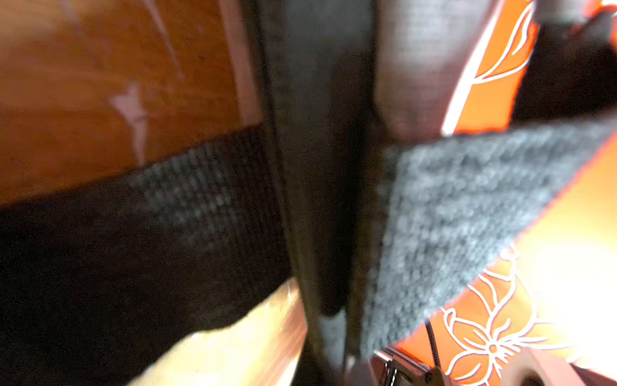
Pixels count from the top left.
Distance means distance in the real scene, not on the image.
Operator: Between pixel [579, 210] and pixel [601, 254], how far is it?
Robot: 3.3 inches
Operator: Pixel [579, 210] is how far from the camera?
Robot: 16.0 inches
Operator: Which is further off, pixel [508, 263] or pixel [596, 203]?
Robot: Pixel [508, 263]
